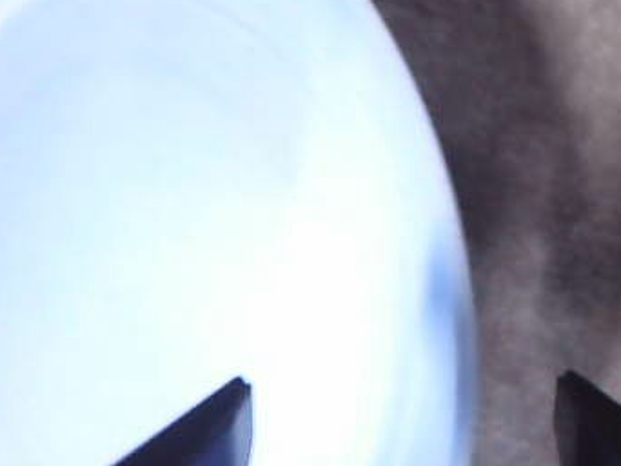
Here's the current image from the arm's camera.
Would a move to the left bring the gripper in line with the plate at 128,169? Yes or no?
Yes.
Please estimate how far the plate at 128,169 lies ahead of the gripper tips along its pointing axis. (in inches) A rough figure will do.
Around 3 in.
